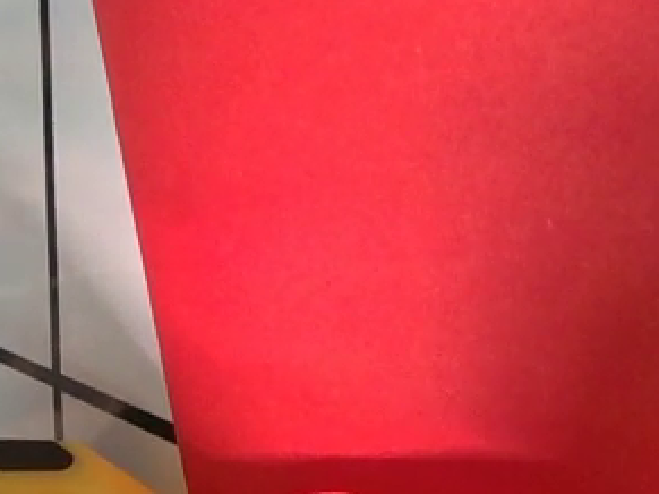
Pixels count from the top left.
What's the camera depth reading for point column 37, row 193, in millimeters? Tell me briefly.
Estimated at 190 mm.

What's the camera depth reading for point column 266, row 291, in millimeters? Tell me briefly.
Estimated at 139 mm.

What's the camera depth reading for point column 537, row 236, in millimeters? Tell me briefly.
Estimated at 105 mm.

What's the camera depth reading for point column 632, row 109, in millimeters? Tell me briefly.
Estimated at 96 mm.

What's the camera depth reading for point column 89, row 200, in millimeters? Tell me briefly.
Estimated at 175 mm.

